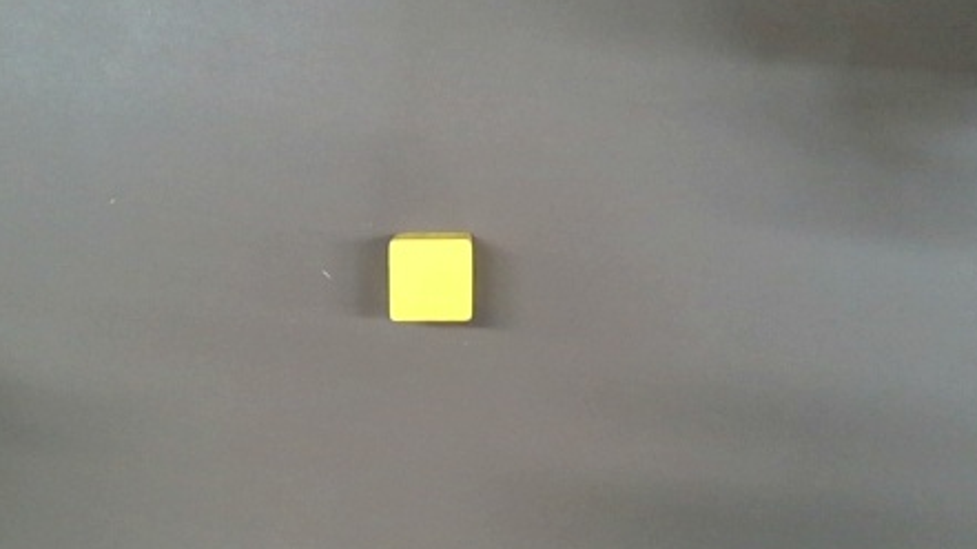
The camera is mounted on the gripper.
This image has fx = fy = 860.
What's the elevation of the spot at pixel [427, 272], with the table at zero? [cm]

5 cm

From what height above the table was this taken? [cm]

56 cm

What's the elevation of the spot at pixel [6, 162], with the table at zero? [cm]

0 cm

